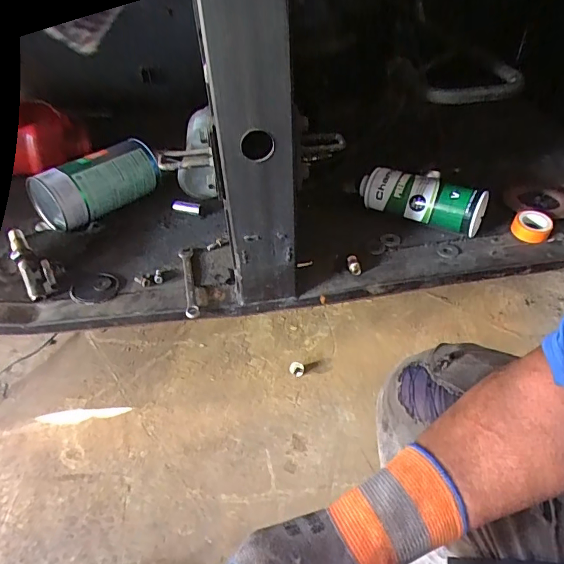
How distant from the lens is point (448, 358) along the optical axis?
1.266 feet

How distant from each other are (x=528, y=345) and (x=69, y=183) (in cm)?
95.2

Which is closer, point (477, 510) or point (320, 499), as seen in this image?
point (477, 510)

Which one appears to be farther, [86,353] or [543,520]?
[86,353]

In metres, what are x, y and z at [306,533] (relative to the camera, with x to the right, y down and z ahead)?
(0.016, 0.162, 0.286)

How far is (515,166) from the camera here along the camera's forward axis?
0.773 metres

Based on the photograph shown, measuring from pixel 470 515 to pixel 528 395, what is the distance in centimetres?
8.9

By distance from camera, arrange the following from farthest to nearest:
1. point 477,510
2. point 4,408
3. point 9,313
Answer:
point 4,408 > point 9,313 > point 477,510

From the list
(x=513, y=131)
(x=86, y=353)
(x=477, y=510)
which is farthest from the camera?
(x=86, y=353)

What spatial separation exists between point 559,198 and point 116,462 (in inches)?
33.49

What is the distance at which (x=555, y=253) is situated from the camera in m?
0.584

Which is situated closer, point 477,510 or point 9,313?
point 477,510

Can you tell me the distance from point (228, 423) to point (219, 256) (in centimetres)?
38.1

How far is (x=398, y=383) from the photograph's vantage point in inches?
15.71

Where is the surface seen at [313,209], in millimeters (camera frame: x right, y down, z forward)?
(44, -100, 615)

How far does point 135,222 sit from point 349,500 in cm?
50.4

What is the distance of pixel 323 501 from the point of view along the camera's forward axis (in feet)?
2.444

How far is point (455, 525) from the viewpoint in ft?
0.941

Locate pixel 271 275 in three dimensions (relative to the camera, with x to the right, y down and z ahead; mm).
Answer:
(-13, -8, 522)

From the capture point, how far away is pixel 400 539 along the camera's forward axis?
0.927ft

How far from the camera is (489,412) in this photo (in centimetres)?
31.2

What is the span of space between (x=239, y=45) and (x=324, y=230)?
301 millimetres

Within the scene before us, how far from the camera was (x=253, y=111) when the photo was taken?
37.6cm
